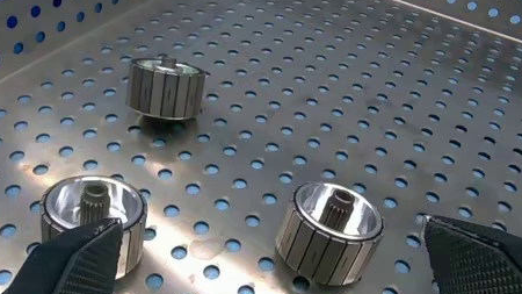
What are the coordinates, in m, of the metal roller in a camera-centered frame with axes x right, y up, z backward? [0.041, -0.022, -0.178]
